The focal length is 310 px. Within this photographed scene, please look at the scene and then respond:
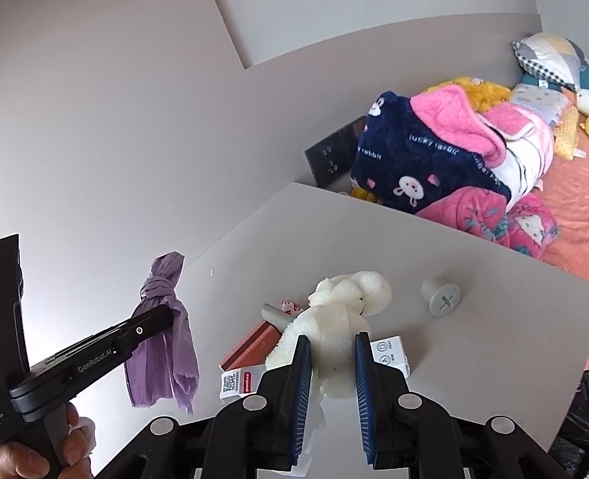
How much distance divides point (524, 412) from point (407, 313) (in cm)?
14.1

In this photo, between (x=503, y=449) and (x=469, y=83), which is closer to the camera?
(x=503, y=449)

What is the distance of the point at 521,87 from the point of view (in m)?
1.01

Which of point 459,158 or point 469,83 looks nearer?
point 459,158

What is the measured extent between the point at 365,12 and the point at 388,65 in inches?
5.54

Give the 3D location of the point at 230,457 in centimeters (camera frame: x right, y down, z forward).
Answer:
(-1.5, 4.6, 5.3)

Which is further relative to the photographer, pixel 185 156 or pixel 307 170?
pixel 307 170

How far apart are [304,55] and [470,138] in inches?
12.37

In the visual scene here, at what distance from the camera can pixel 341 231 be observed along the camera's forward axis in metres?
0.39

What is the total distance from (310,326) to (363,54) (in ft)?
2.00

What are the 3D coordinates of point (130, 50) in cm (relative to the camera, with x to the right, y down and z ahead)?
(-22.9, -25.8, 31.0)

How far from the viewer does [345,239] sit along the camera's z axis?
1.228 ft

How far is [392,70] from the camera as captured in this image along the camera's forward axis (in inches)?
23.80

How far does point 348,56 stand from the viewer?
52.3 centimetres

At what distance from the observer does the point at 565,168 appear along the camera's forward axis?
674 millimetres

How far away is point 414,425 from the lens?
62 mm

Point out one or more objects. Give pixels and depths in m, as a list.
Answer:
- grey table (507, 357): 0.188 m
- knotted purple bag (162, 352): 0.207 m

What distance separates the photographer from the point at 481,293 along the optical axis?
0.794ft
